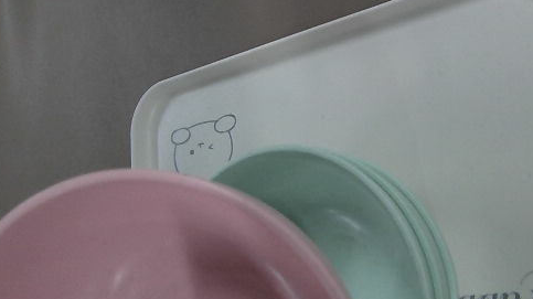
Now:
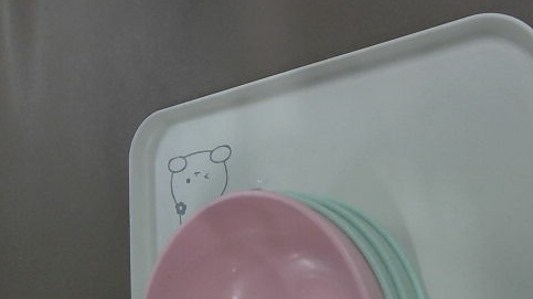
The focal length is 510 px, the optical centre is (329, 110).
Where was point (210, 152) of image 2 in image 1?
[214, 122]
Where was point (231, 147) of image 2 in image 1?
[236, 116]
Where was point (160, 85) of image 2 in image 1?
[162, 57]
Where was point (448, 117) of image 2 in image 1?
[463, 74]
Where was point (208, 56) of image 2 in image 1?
[211, 25]
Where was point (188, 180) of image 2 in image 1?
[191, 152]
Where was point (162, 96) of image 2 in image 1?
[165, 68]
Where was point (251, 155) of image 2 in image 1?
[256, 123]
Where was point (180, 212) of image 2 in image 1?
hidden
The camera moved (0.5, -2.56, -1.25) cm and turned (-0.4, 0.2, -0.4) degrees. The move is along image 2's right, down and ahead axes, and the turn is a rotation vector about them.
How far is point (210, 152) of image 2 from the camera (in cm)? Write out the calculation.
Same point in image 1: (214, 122)
Lens distortion: small
Without the rotation = (214, 122) rotated by (0.4, -0.2, 0.4) degrees = (212, 118)
Parallax in y = 118 - 152 = -34 px
Pixels from centre = 118 - 110 = 8 px
Depth = (focal length · move down - pixels from centre · move ahead) / parallax = (510 · (-2.56) - 8 · (-1.25)) / (-34) = (-1305.6 - (-10)) / (-34) = -1295.6 / (-34) = 38.1 cm
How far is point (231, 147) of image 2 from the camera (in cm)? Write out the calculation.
Same point in image 1: (236, 116)
Lens distortion: small
Without the rotation = (236, 116) rotated by (0.4, -0.2, 0.4) degrees = (234, 112)
Parallax in y = 112 - 147 = -35 px
Pixels from centre = 112 - 110 = 2 px
Depth = (focal length · move down - pixels from centre · move ahead) / parallax = (510 · (-2.56) - 2 · (-1.25)) / (-35) = (-1305.6 - (-2.5)) / (-35) = -1303.1 / (-35) = 37.2 cm
